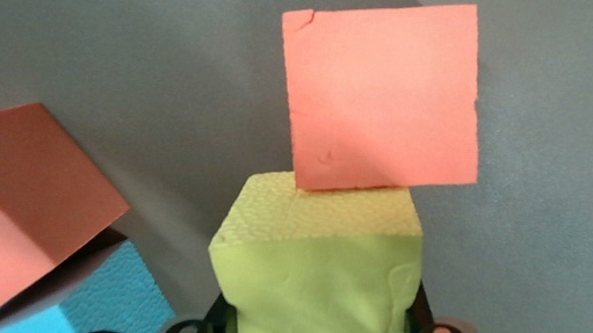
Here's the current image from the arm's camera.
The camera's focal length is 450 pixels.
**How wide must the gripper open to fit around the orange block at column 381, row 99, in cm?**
~6.2 centimetres

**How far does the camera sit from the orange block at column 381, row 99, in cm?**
~14.6 centimetres

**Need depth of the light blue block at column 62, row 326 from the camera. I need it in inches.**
~6.3 inches

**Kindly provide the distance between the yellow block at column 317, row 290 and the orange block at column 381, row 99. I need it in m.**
~0.062 metres

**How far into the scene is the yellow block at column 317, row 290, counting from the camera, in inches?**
~4.9 inches

